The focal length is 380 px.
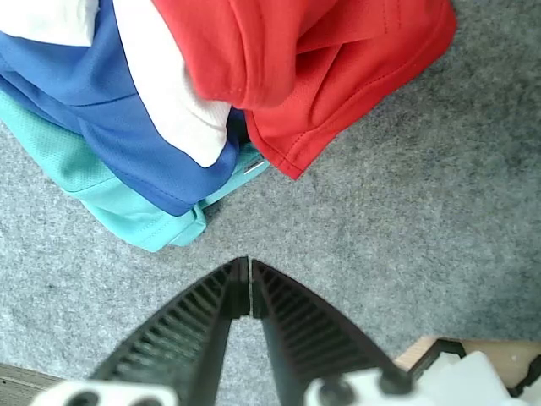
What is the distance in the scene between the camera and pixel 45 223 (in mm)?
290

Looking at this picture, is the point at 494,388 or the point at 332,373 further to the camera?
the point at 494,388

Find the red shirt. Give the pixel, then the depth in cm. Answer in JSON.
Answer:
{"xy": [321, 59], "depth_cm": 17.8}

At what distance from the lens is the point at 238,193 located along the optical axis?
0.249 metres

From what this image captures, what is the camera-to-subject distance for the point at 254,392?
271 millimetres

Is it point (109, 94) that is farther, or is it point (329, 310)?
point (109, 94)

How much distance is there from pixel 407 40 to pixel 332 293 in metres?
0.150

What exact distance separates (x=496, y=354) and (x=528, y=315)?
0.102 ft

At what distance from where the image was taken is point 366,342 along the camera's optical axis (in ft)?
0.291

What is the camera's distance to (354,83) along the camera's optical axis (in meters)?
0.191

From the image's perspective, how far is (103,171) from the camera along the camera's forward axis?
8.55 inches

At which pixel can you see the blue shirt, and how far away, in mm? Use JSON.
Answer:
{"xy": [110, 118], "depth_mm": 185}

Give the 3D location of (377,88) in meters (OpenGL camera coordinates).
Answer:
(0.058, 0.061, -0.204)

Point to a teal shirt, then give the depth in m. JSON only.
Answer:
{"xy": [110, 200], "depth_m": 0.225}

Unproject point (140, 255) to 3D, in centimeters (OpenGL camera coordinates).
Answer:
(-9.2, -3.7, -27.5)

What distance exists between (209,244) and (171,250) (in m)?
0.029

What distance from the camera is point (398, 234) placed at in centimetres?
22.7

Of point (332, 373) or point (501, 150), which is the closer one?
point (332, 373)

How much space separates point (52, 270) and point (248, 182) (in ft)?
0.569

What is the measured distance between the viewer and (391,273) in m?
0.231

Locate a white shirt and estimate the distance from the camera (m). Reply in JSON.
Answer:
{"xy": [169, 93], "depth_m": 0.138}
